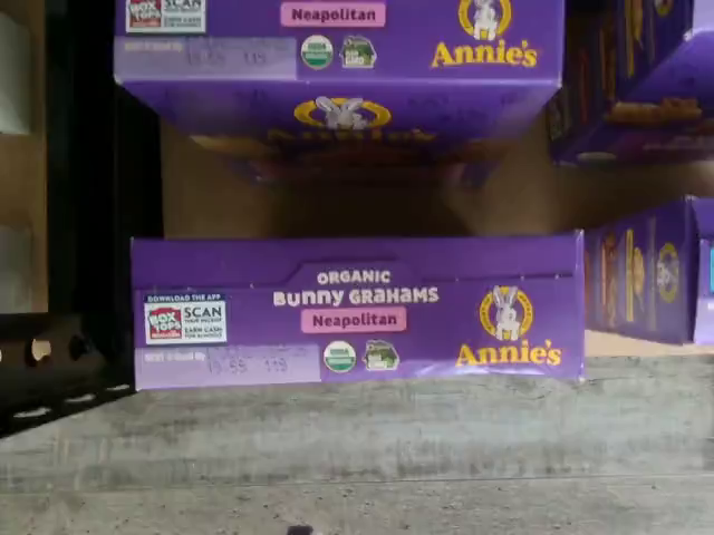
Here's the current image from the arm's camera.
camera-to-spot at (544,372) distance (cm): 20.0
camera range to the spot at (533,73) (cm): 20.2
farther from camera (the spot at (60,446) vs the spot at (656,129)): spot at (60,446)
the spot at (107,371) observed depth (cm): 33.8
range the spot at (60,446) to the spot at (107,371) (cm): 18.9
the spot at (597,204) camera depth (cm): 39.9
camera-to-spot at (632,20) distance (cm): 24.9
